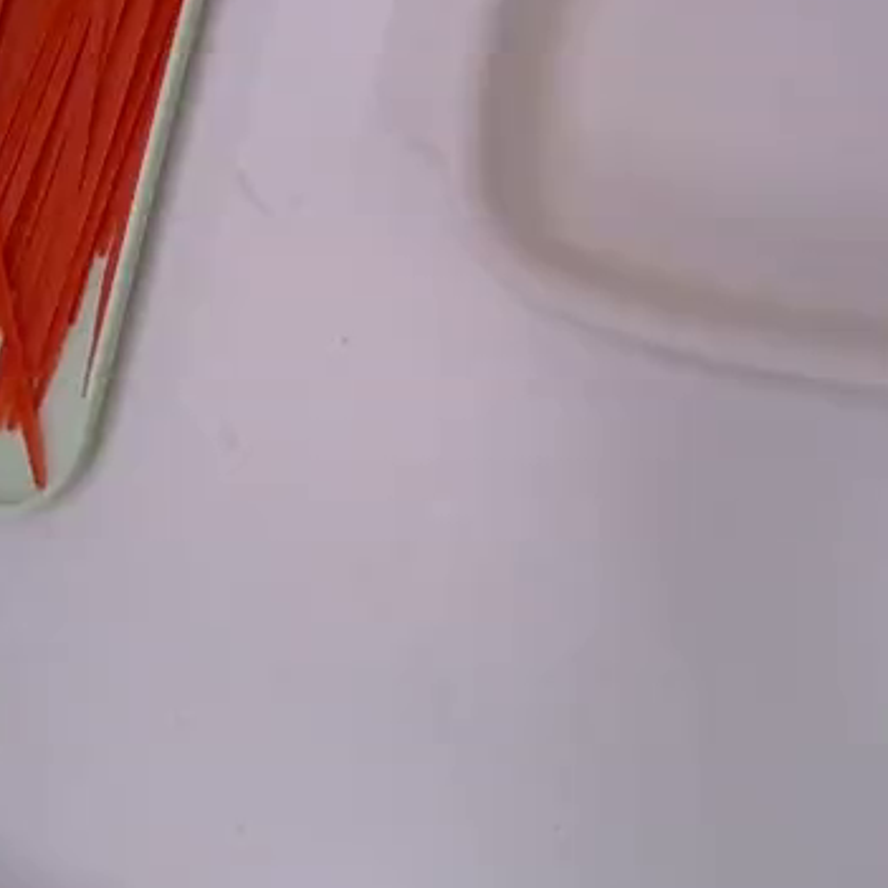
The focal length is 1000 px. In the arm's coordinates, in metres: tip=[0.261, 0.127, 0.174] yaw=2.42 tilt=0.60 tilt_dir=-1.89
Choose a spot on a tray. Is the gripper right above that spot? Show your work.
Tray: at (3, 446)
Spot straight below the gripper: (627, 491)
Offset right in the picture ≈ -0.217 m
Offset up in the picture ≈ 0.014 m
Picture right, in the arm's axes = (cos(yaw), sin(yaw)) = (cos(2.42), sin(2.42)) = (-0.751, 0.661)
Picture up, in the arm's axes = (-sin(yaw), cos(yaw)) = (-0.661, -0.751)
Move = offset right × picture right + offset up × picture up = -0.217 × (-0.751, 0.661) + 0.014 × (-0.661, -0.751) = (0.154, -0.154) m
New position = tip + move = (0.261, 0.127) + (0.154, -0.154) = (0.415, -0.027) m
Distance to move = √(0.154² + (-0.154)²) = 0.218 m
Lined up (within 0.02 m)? 0.218 ≥ 0.02, so no
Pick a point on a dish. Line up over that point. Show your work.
Dish: at (863, 112)
Spot straight below the gripper: (627, 491)
Offset right in the picture ≈ 0.071 m
Offset up in the picture ≈ 0.109 m
Picture right, in the arm's axes = (cos(yaw), sin(yaw)) = (cos(2.42), sin(2.42)) = (-0.751, 0.661)
Picture up, in the arm's axes = (-sin(yaw), cos(yaw)) = (-0.661, -0.751)
Move = offset right × picture right + offset up × picture up = 0.071 × (-0.751, 0.661) + 0.109 × (-0.661, -0.751) = (-0.125, -0.035) m
New position = tip + move = (0.261, 0.127) + (-0.125, -0.035) = (0.136, 0.092) m
Distance to move = √((-0.125)² + (-0.035)²) = 0.130 m
Already lined up (within 0.02 m)? 0.130 ≥ 0.02, so no
